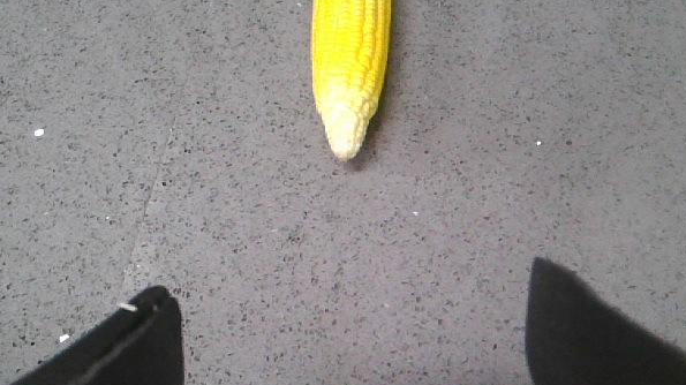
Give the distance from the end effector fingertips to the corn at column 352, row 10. Approximately 25cm.
